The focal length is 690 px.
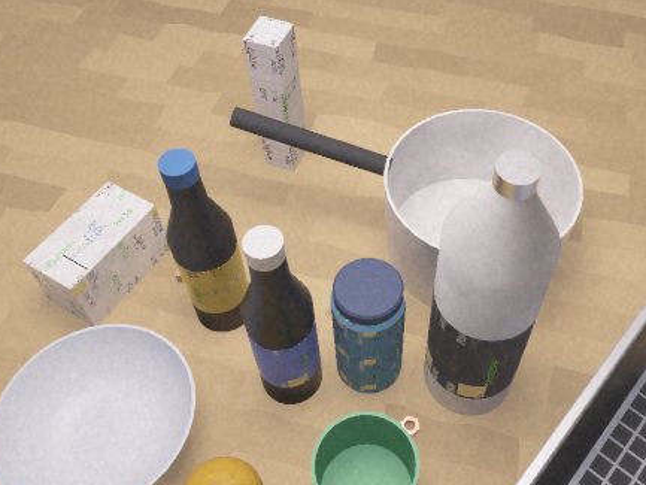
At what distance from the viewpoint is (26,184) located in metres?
0.87

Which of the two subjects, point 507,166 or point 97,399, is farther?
point 97,399

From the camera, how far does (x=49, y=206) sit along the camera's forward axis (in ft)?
2.78

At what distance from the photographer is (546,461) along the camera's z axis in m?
0.44

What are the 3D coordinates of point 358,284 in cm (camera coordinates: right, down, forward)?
(3.0, 3.5, 58.1)

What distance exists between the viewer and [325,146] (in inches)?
27.95

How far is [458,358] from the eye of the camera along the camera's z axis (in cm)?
57.9

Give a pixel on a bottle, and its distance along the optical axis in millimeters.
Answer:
[203, 243], 615 millimeters

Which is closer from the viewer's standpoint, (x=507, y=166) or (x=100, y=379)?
(x=507, y=166)

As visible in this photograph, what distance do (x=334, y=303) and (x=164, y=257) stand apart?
285mm

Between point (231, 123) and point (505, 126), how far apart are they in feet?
0.97

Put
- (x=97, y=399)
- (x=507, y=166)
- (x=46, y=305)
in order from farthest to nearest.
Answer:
(x=46, y=305)
(x=97, y=399)
(x=507, y=166)

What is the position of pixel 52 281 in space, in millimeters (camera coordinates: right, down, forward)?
(-260, 37, 699)

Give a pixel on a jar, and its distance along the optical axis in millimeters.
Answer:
(369, 324), 571 millimeters

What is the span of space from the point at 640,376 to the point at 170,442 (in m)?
0.45

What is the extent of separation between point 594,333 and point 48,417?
0.54 metres

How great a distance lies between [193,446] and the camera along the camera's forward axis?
0.67m

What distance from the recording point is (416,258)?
680 millimetres

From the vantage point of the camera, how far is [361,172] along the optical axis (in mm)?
851
